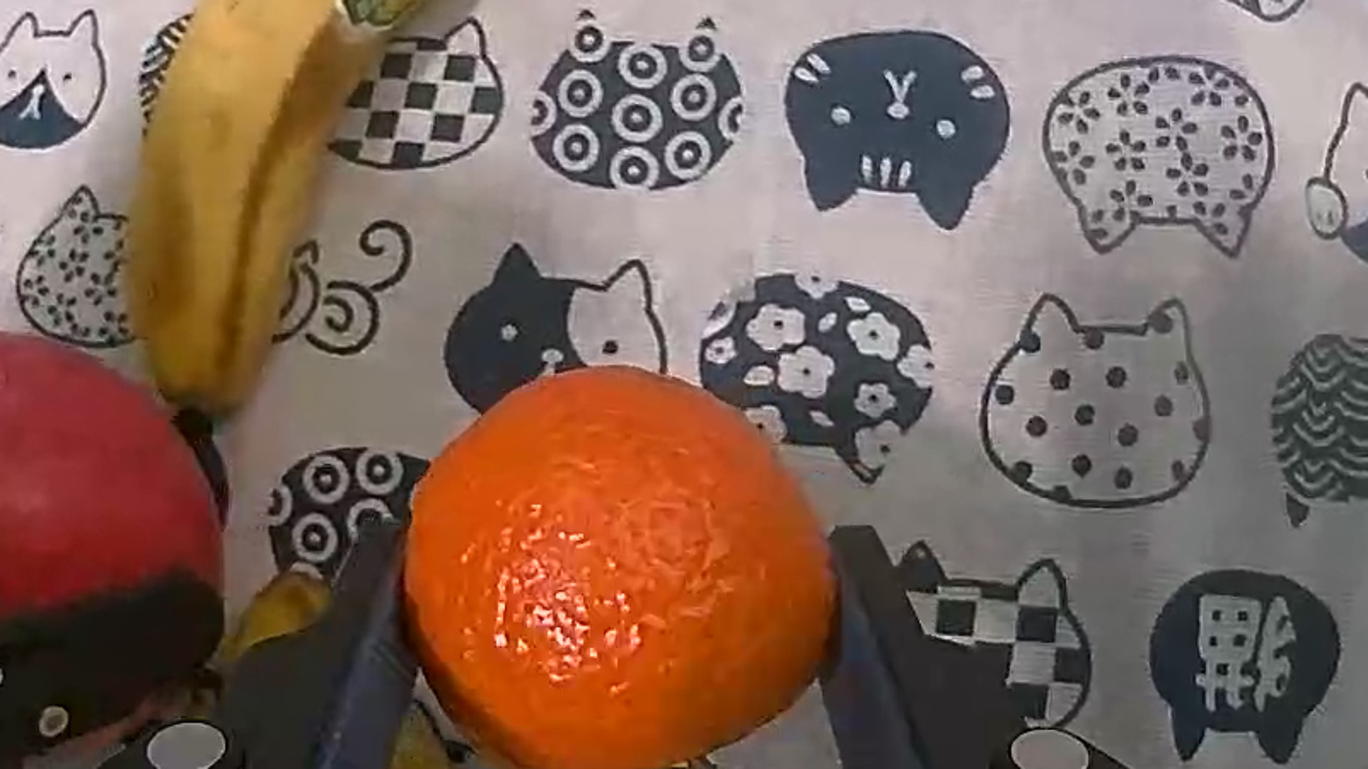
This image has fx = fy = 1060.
### The apple is fixed in place; which horizontal direction should the orange @ column 618, row 580 be shifted to reach it?
a. left
b. right
a

### Is the orange @ column 618, row 580 too broad to fit between fingers with a 2.4 cm opening?
a. No
b. Yes
b

### To be at the apple, must the orange @ column 618, row 580 go farther from the camera or closer to it?
a. closer
b. farther
b

